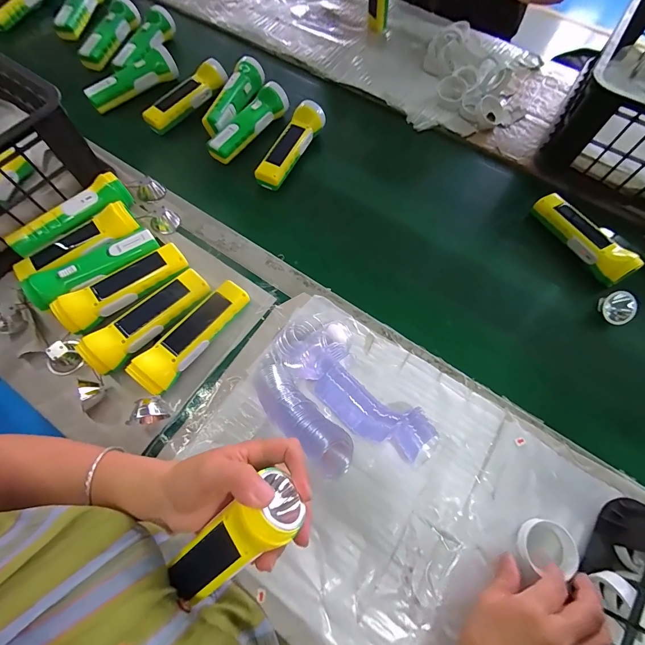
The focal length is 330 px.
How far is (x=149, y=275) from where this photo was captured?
438 mm

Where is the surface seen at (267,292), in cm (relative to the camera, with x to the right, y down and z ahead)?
(-7.8, -4.3, 47.0)

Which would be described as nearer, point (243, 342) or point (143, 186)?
point (243, 342)

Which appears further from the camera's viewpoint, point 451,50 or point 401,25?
point 401,25

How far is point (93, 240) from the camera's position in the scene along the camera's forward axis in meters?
0.456

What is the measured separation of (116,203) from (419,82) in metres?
0.614

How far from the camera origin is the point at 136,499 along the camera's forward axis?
263 mm

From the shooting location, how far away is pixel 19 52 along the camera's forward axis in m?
0.746

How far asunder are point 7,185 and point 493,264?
76.1 cm

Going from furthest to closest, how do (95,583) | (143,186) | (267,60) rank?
(267,60) → (143,186) → (95,583)

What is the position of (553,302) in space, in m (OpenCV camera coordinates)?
(0.374, -0.033, 0.541)

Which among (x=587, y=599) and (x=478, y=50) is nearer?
(x=587, y=599)

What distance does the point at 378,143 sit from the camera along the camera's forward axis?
0.628 meters

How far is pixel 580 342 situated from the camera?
52.7cm

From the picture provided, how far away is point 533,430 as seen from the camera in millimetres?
401

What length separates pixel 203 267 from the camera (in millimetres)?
496

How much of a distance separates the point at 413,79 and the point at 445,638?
871 millimetres

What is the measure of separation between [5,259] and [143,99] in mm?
406

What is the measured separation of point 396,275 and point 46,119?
1.732ft

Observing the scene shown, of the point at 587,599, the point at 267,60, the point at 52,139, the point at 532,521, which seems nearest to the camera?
the point at 587,599

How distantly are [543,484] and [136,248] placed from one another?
58.7 centimetres

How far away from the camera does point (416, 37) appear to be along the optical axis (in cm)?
81.1

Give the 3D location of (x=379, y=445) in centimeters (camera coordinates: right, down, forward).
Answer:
(6.6, 14.3, 38.8)
